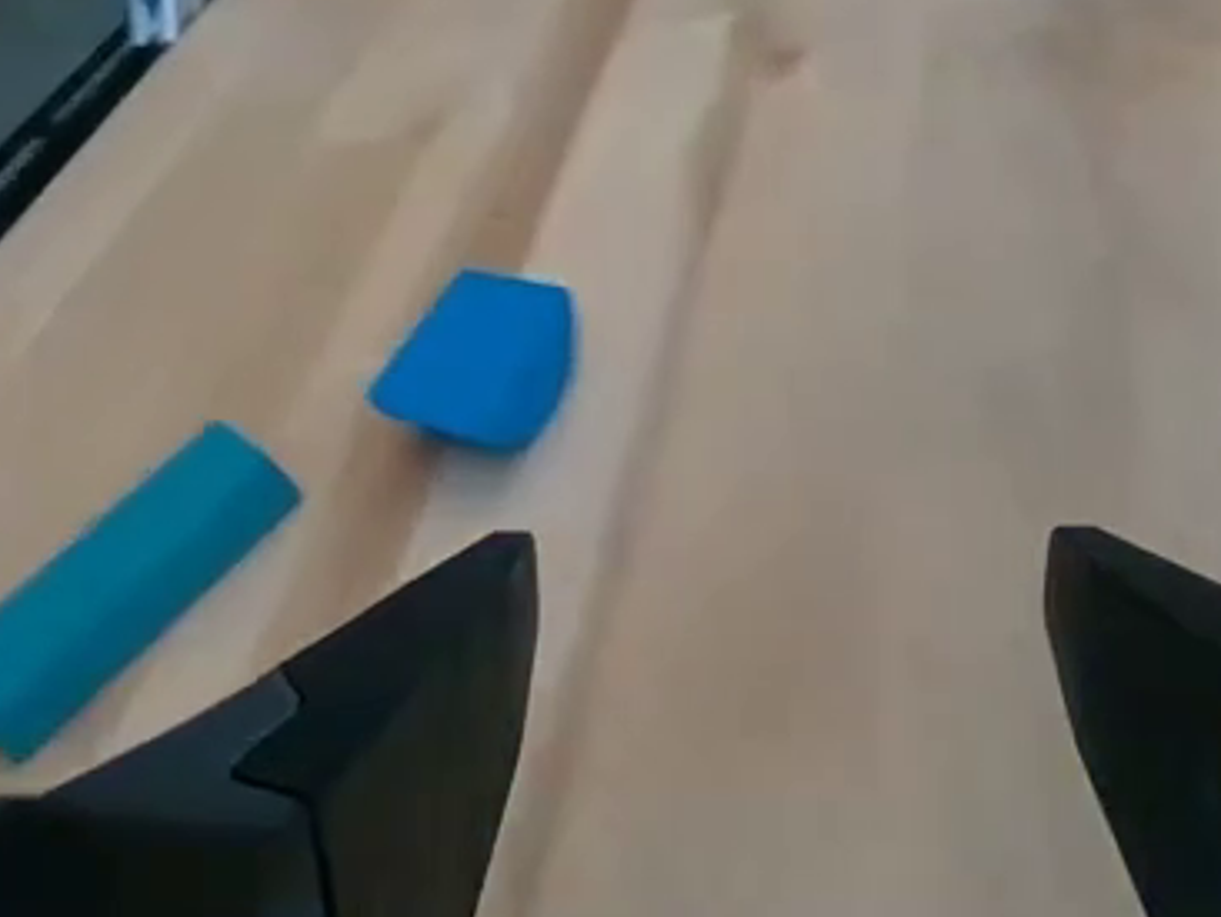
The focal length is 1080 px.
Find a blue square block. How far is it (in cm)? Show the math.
Pixel: (478, 368)
Edge pixels: (416, 329), (565, 387)
Span in the image = √((565 - 416)² + (387 - 329)²) = 160 px
True span ≈ 3.4 cm
Depth = focal length × true span / span in the image = 1080 × 3.4 / 160 = 22.9 cm
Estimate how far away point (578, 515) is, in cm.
21.8
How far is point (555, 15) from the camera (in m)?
0.357
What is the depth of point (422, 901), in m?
0.076
